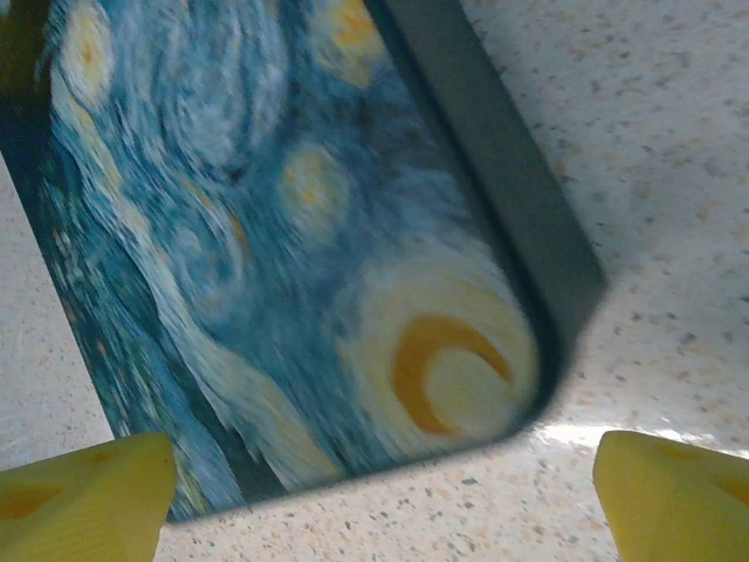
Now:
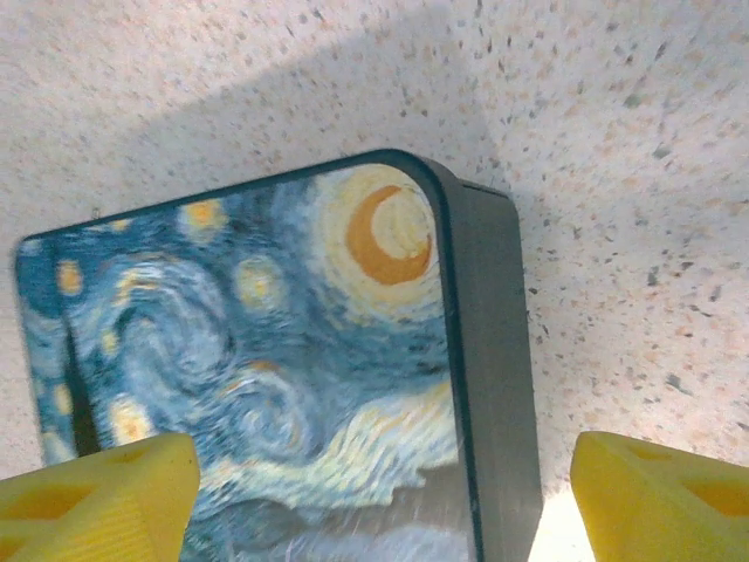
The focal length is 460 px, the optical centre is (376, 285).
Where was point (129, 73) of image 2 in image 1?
out of view
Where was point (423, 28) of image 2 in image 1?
out of view
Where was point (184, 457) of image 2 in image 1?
on the gripper
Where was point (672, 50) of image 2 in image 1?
out of view
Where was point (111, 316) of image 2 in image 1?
out of view
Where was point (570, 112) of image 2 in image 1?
out of view
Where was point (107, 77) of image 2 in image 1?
out of view
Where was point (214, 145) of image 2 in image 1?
out of view
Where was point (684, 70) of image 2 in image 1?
out of view
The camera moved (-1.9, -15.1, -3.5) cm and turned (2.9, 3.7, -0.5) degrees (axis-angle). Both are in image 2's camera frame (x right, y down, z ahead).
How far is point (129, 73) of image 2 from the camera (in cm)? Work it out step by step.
Match in image 1: out of view, so can't triangulate
Depth by eye ≈ 24.0 cm
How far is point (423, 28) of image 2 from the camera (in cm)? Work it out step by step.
Match in image 1: out of view, so can't triangulate
Depth by eye ≈ 16.2 cm
